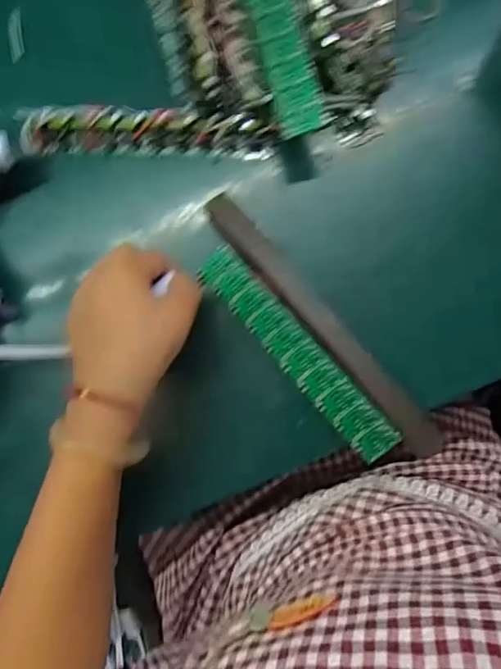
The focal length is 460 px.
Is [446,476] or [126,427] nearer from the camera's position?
[126,427]

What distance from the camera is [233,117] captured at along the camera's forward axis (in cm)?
35.0

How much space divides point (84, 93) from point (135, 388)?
0.35 m

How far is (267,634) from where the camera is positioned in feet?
0.79

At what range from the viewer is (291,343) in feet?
1.10

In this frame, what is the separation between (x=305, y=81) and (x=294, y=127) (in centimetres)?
3.2

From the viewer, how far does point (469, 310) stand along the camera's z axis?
0.36 metres

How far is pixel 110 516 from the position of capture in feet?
1.00

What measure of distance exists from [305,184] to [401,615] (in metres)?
0.29

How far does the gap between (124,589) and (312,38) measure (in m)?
0.70

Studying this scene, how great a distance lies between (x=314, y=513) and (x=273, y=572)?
0.06 m

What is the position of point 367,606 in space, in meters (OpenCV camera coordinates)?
(0.058, 0.135, 0.232)

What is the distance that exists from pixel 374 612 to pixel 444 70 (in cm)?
41.6

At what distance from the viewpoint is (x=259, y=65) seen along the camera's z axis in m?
0.32

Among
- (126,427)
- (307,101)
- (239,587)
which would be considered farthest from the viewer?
(239,587)

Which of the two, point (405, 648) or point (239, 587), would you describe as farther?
point (239, 587)

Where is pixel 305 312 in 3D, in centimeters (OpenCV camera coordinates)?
(4.0, -1.6, 33.4)

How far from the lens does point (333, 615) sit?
0.23 metres

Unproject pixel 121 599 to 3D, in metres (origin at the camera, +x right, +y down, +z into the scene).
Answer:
(-0.185, 0.380, 0.665)

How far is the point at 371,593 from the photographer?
24.0 cm

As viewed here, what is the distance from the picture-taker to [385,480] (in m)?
0.39

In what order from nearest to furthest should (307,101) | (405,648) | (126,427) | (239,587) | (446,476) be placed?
(405,648) < (126,427) < (307,101) < (239,587) < (446,476)

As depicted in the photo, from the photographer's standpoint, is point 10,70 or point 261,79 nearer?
point 261,79
